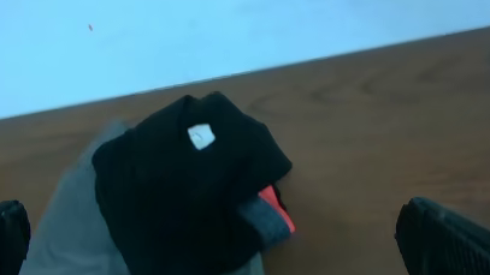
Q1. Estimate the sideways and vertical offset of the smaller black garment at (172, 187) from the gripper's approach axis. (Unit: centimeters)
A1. Left: 4.8 cm, down: 23.6 cm

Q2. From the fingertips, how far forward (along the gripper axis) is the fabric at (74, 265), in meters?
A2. ~0.238 m

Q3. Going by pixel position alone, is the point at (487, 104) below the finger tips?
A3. No

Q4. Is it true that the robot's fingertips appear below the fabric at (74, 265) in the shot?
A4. No

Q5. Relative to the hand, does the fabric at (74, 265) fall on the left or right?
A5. Left

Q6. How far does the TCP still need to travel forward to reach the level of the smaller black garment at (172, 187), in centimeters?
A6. ~27.8 cm

